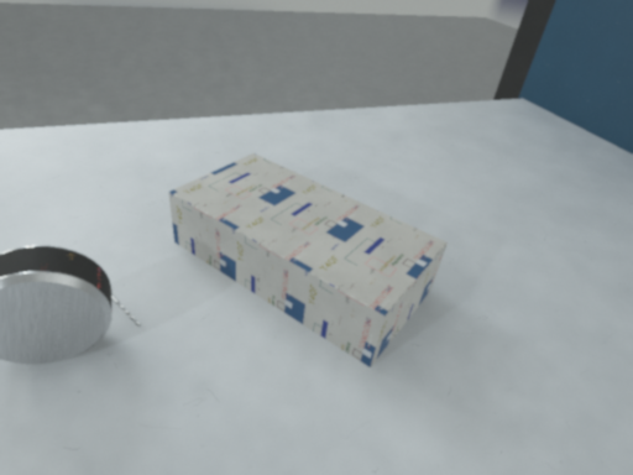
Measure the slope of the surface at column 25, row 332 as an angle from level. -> 90°
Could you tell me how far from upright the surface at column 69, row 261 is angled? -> 56°
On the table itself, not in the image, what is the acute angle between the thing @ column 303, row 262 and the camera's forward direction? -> 58°
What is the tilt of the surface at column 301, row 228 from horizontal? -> 0°
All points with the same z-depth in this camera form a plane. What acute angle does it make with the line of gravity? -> 37°
